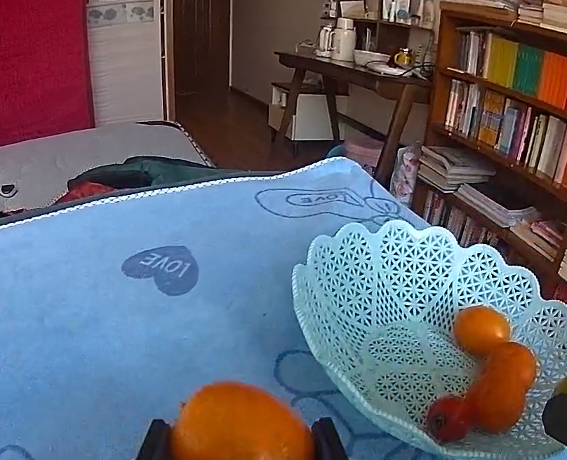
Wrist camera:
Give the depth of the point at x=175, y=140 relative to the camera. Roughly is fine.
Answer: 188 centimetres
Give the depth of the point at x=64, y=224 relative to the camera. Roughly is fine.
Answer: 42 centimetres
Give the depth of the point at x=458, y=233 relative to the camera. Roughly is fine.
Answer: 177 centimetres
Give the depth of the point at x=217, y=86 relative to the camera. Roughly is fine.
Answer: 536 centimetres
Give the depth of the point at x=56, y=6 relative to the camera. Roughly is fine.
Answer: 233 centimetres
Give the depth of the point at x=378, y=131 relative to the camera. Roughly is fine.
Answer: 248 centimetres
